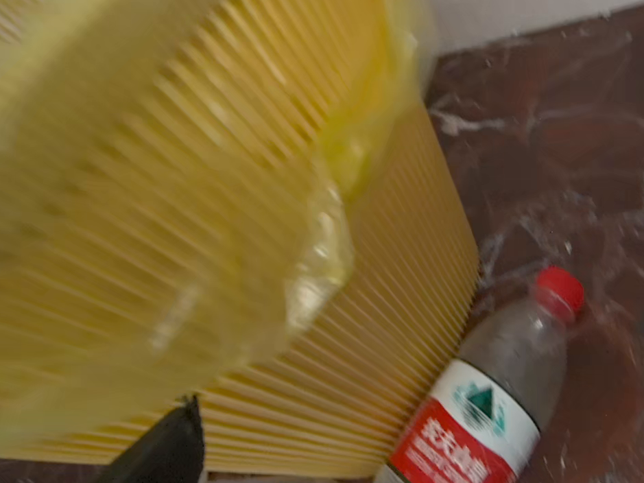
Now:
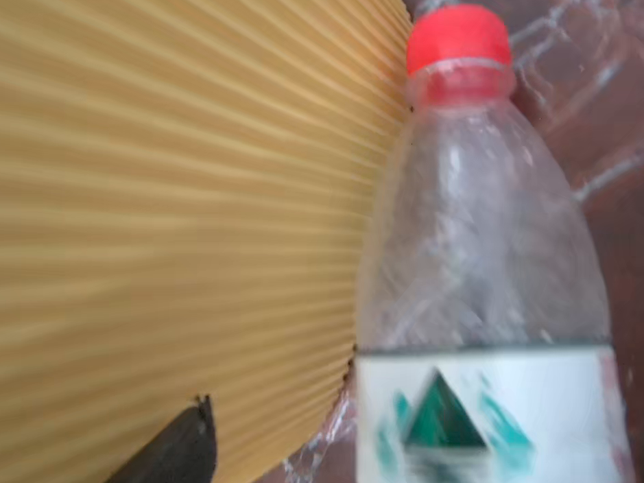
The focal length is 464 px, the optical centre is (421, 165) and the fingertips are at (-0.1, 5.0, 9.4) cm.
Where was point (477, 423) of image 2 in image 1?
[494, 409]
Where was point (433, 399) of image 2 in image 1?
[486, 392]
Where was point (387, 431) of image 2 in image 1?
[462, 389]
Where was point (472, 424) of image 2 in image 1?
[492, 408]
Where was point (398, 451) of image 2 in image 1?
[462, 398]
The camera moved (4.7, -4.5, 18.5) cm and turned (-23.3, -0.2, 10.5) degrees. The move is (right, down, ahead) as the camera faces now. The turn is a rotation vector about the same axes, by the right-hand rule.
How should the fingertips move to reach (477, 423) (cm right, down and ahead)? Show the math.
Same point in image 1: (494, 409)
Lens distortion: small, but non-square pixels can throw off triangulation
Depth by eye ≈ 8.6 cm
Right of the camera ≈ 1.0 cm
Down from the camera ≈ 4.5 cm
Offset = (right, down, depth) - fingertips = (1.0, 4.5, 8.6) - (-0.1, 5.0, 9.4) = (1.1, -0.5, -0.8) cm
Between the fingers? yes
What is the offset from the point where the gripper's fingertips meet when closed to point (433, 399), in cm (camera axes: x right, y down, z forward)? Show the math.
Same point in image 1: (486, 392)
Lens distortion: small, but non-square pixels can throw off triangulation
Depth by eye ≈ 8.9 cm
Right of the camera ≈ 0.2 cm
Down from the camera ≈ 4.2 cm
Offset = (right, down, depth) - fingertips = (0.2, 4.2, 8.9) - (-0.1, 5.0, 9.4) = (0.3, -0.8, -0.5) cm
Between the fingers? yes
